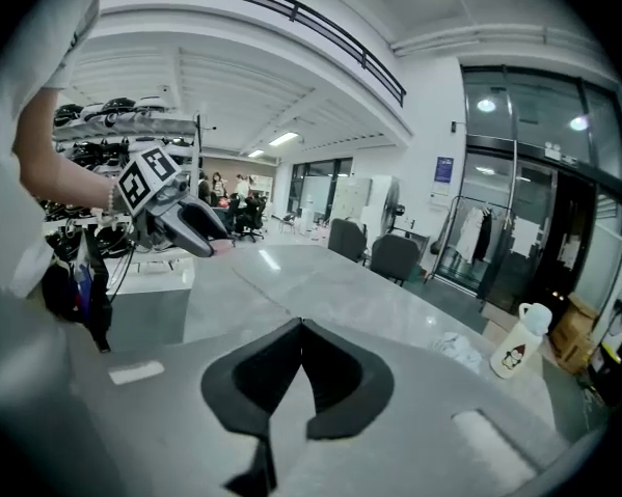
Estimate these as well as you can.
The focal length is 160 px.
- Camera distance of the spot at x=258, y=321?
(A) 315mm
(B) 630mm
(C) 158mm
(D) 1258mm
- A
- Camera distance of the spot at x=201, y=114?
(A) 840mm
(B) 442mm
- A
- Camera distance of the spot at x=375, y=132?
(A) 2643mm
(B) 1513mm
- A
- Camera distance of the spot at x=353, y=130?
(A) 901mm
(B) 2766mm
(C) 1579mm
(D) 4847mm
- B
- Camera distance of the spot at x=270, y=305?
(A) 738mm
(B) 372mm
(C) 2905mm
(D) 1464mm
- B
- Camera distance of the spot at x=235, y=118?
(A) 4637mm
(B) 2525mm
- B
